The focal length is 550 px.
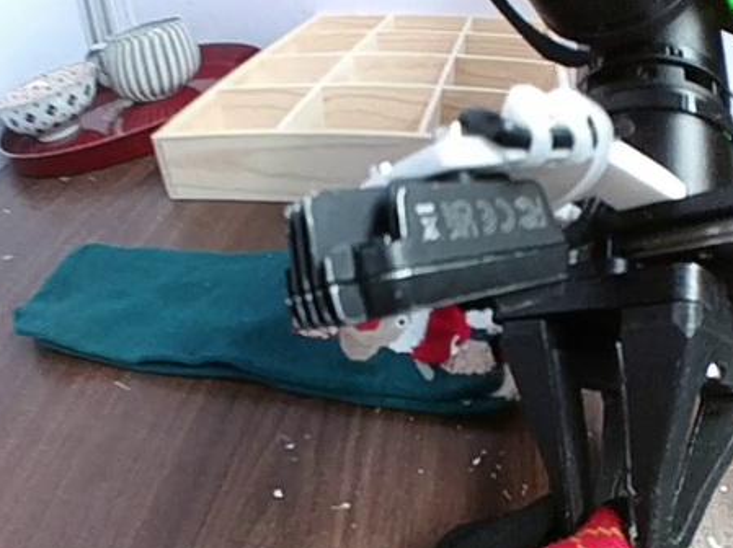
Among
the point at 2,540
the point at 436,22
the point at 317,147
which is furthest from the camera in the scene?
the point at 436,22

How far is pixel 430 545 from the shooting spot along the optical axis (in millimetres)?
169

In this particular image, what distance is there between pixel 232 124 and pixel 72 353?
9.23 inches

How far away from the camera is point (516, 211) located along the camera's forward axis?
101 millimetres

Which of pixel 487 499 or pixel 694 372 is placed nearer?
pixel 694 372

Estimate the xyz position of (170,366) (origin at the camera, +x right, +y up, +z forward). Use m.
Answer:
(-0.090, -0.040, 0.239)

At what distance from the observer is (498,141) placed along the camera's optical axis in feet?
0.316

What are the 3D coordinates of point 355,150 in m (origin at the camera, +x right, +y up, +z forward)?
(-0.007, 0.072, 0.317)

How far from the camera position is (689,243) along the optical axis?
115mm

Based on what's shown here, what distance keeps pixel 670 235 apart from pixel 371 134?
0.212 metres

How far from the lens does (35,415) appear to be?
0.230 metres

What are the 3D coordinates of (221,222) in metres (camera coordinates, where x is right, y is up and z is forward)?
(-0.092, 0.033, 0.341)

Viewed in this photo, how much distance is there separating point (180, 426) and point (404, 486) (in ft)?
0.325

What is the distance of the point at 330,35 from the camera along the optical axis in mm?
527

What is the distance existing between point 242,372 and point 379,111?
23.1cm

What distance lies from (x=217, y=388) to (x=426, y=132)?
17.7cm

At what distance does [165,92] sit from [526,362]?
0.522m

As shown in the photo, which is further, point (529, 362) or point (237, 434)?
point (237, 434)

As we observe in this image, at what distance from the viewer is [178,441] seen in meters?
0.213

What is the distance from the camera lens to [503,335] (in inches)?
6.25

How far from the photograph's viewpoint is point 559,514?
138mm

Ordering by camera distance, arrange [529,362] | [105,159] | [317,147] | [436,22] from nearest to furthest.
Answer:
[529,362]
[317,147]
[105,159]
[436,22]
